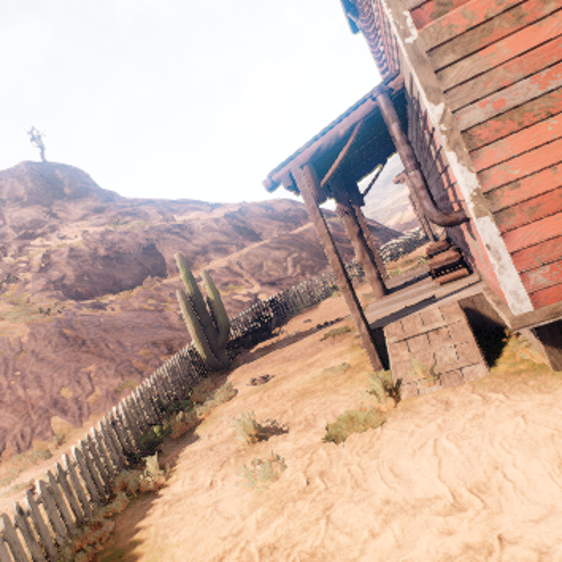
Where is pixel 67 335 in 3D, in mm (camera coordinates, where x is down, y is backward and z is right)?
(1851, -16397, -7190)

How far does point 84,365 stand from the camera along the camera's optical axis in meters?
14.7

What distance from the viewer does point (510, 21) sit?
195 inches

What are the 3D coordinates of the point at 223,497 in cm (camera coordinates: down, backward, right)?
(235, -546, -65)

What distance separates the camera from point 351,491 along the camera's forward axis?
4682 mm

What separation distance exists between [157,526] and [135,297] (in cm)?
2017

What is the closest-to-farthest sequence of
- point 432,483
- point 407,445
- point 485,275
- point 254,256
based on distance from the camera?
point 432,483, point 407,445, point 485,275, point 254,256

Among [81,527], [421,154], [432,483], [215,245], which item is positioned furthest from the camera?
[215,245]

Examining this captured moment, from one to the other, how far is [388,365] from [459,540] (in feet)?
13.0

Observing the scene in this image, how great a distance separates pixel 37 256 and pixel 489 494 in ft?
98.3

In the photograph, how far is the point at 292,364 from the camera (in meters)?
11.0

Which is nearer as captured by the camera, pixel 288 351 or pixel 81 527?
pixel 81 527

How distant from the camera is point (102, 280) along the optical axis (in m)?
27.2

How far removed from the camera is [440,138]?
5274 millimetres

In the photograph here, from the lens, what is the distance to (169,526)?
17.3 feet

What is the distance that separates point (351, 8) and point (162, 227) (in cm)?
2315

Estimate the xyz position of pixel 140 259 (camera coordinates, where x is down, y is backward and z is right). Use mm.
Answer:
(-1270, -30282, -8673)

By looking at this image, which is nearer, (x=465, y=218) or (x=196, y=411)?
(x=465, y=218)

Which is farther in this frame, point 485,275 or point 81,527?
point 485,275

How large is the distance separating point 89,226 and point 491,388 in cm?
3446

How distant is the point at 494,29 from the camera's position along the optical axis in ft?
16.4

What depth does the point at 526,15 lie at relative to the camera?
491 cm

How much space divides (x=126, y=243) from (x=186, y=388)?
67.0ft
